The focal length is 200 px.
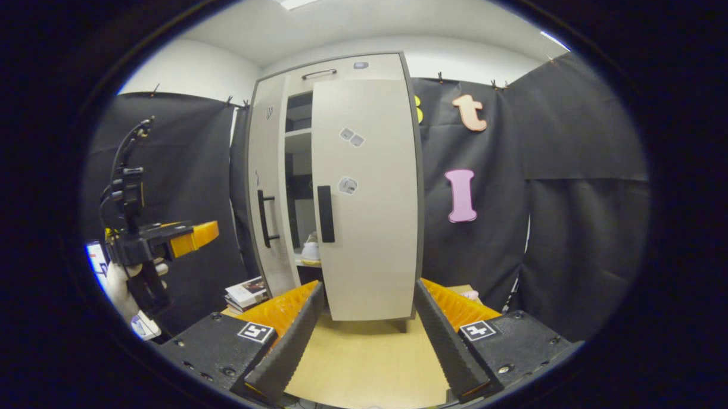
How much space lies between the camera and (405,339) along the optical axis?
19.46 inches

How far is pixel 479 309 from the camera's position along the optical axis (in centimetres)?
8.0

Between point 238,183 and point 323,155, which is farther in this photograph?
point 238,183

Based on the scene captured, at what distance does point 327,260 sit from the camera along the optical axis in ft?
1.526

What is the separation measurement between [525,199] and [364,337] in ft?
3.811

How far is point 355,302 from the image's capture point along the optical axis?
487 millimetres

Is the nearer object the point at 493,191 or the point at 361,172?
the point at 361,172

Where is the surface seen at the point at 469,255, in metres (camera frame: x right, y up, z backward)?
(0.599, -0.320, -0.925)

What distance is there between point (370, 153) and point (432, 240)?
732 millimetres

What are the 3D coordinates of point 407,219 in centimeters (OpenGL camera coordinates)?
(10.7, -4.3, -45.8)

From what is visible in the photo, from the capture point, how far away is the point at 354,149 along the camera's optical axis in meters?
0.429

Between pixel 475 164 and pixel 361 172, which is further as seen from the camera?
pixel 475 164

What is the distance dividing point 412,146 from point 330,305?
1.804 ft

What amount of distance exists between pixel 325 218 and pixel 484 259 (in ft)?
3.191

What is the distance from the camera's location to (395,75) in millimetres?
433

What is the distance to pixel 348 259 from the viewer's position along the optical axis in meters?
0.466

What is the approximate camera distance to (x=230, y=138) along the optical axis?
109.8cm

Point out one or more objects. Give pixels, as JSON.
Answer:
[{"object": "black cloth booth wall", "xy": [576, 187]}, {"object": "light wooden table", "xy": [362, 360]}]
